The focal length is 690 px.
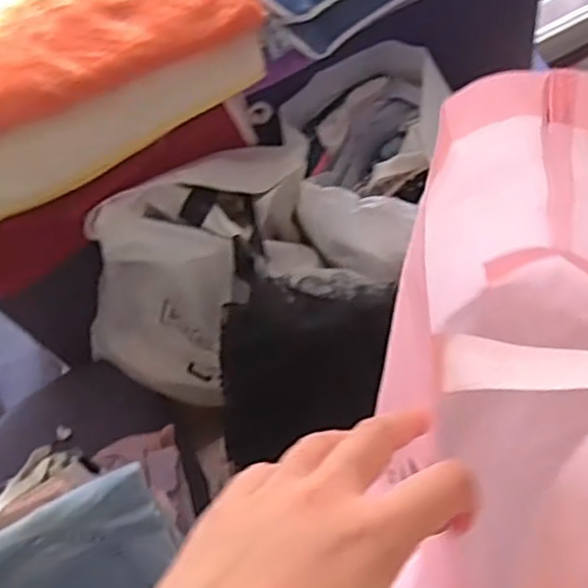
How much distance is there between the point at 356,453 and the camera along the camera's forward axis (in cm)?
25.1

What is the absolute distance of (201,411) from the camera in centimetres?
92.7

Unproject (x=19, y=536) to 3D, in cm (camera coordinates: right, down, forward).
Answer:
(-23.2, 20.7, 61.5)

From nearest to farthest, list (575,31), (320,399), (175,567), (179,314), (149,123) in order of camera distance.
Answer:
1. (175,567)
2. (320,399)
3. (149,123)
4. (179,314)
5. (575,31)

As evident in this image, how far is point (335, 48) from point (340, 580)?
61.2 centimetres

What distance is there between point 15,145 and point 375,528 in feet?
1.875

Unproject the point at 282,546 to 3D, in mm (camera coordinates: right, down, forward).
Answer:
(-3, 78, 215)

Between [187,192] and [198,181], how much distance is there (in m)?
0.017

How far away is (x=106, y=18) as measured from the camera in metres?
0.663

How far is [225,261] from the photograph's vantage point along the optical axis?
72.7cm

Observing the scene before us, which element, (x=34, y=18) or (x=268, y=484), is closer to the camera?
(x=268, y=484)

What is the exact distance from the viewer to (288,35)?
69.2 centimetres

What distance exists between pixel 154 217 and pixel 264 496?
0.536m

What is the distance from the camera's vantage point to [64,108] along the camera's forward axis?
26.38 inches

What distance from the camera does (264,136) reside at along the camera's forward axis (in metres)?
0.801

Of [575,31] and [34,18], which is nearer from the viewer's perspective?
[34,18]

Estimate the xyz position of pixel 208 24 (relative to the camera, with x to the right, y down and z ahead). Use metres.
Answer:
(-0.080, -0.257, 0.666)

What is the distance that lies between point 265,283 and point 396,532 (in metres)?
0.496

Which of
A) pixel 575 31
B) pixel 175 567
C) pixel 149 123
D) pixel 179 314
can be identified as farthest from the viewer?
pixel 575 31

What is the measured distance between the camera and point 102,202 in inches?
28.72

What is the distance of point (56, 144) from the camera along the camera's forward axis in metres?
0.683

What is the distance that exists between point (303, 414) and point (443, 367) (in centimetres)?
36.5
